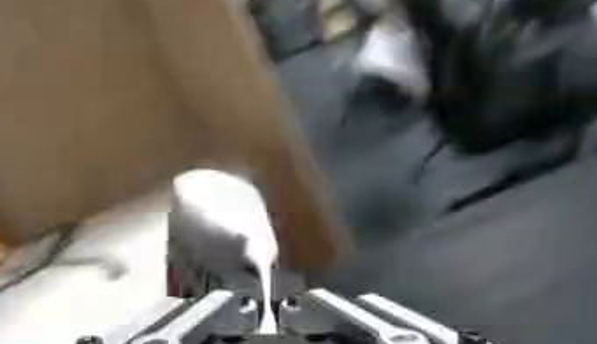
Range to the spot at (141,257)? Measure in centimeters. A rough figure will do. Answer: 99 cm
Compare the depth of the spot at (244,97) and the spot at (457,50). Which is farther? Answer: The spot at (457,50)
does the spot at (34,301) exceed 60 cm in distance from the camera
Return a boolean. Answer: True
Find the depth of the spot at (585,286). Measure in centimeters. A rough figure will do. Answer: 52 cm
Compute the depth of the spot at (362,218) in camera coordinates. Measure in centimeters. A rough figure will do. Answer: 261 cm
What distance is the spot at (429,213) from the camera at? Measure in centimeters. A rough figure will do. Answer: 242 cm
